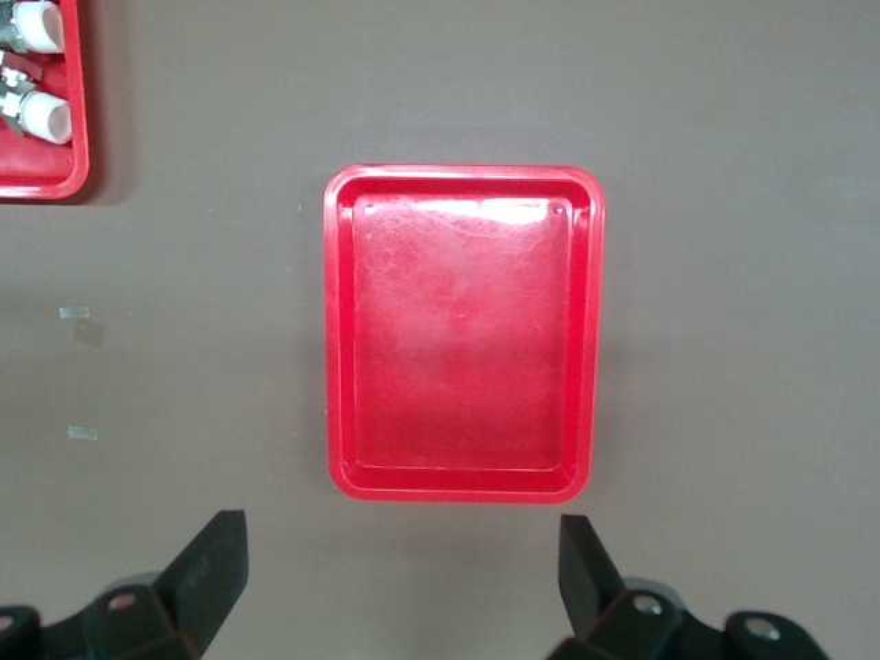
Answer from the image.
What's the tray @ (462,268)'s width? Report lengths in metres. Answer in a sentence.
The physical width of the tray @ (462,268) comes out to 0.263 meters.
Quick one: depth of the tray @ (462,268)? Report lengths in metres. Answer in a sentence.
In camera coordinates, the tray @ (462,268) has a depth of 0.535 meters.
